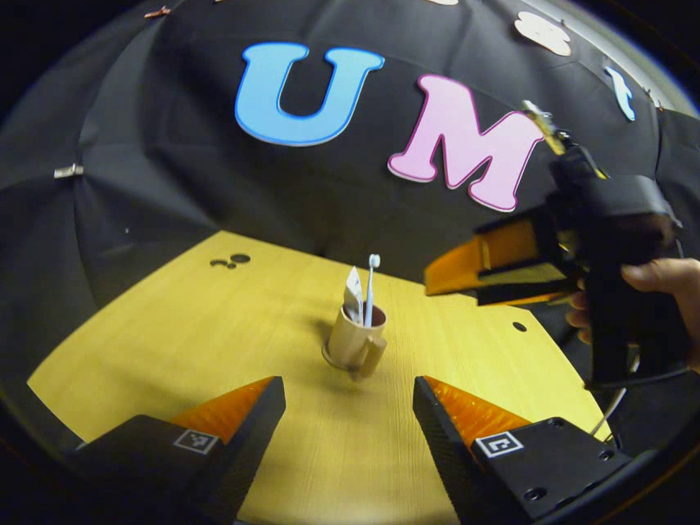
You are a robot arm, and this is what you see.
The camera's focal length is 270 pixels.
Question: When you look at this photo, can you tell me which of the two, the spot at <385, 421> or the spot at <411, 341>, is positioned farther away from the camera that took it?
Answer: the spot at <411, 341>

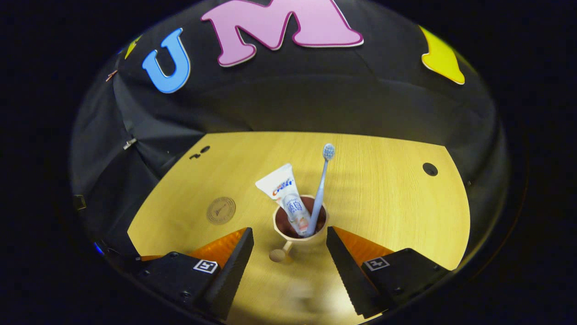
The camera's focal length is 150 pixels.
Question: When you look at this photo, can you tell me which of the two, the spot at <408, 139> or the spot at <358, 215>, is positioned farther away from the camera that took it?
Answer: the spot at <408, 139>

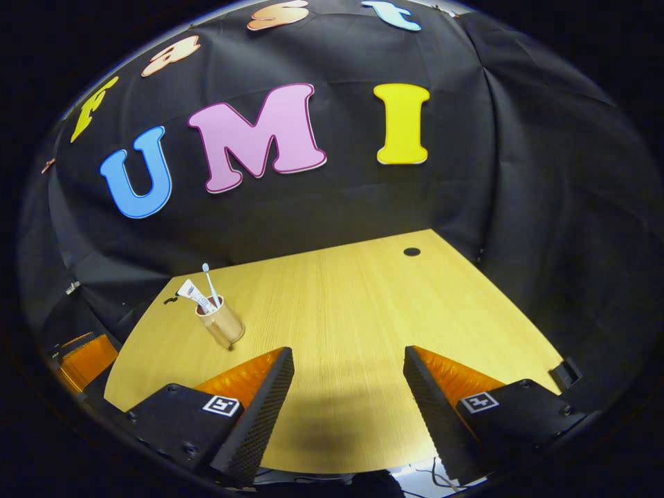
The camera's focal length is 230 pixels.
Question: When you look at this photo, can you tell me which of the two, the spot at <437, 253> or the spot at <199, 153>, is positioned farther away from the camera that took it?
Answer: the spot at <437, 253>

